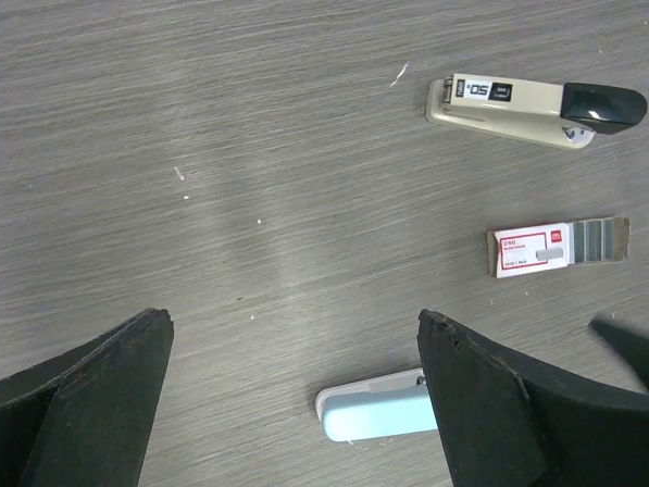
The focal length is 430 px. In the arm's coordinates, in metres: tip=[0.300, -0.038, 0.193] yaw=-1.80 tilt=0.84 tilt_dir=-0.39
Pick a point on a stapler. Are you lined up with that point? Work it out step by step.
Stapler: pixel (560, 116)
Spot straight below the gripper: (254, 276)
Offset right in the image ≈ 0.220 m
Offset up in the image ≈ 0.117 m
Image right, in the arm's axes = (cos(yaw), sin(yaw)) = (cos(-1.80), sin(-1.80)) = (-0.227, -0.974)
Image up, in the arm's axes = (-sin(yaw), cos(yaw)) = (0.974, -0.227)
Move = offset right · image right + offset up · image up = 0.220 · (-0.227, -0.974) + 0.117 · (0.974, -0.227) = (0.064, -0.241) m
Target = tip + move = (0.300, -0.038) + (0.064, -0.241) = (0.364, -0.279) m
Length of the move = √(0.064² + (-0.241)²) = 0.249 m
Lined up (within 0.02 m)? 0.249 ≥ 0.02, so no
